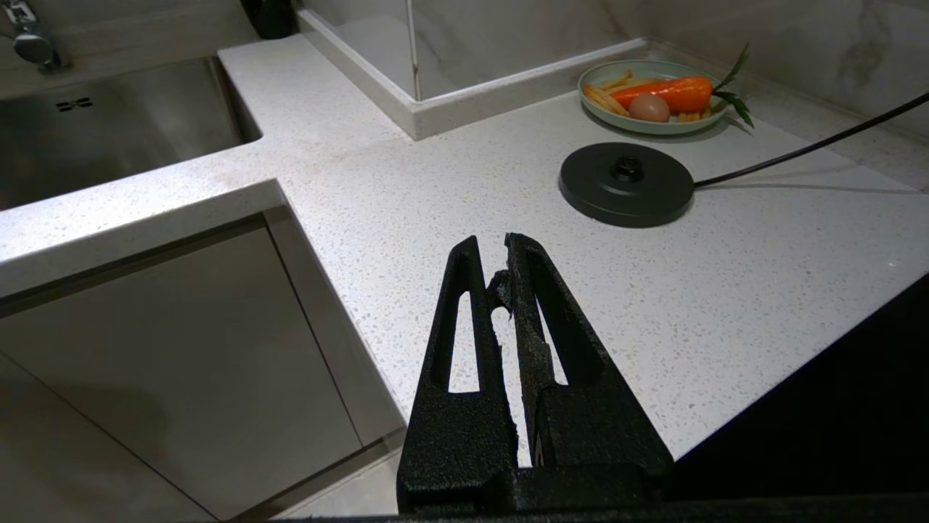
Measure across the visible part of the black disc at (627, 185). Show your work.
True span ≈ 14.0 cm
Edges: (560, 174), (692, 196)
Span in pixels = sqrt((692 - 560)^2 + (196 - 174)^2) = 134 px
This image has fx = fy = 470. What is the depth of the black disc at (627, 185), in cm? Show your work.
Depth = focal length * true span / span in pixels = 470 * 14.0 / 134 = 49.1 cm
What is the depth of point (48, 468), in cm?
66.6
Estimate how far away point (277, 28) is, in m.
0.885
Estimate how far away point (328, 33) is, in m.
0.792
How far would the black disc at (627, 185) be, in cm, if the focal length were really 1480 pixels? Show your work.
Depth = focal length * true span / span in pixels = 1480 * 14.0 / 134 = 154.6 cm
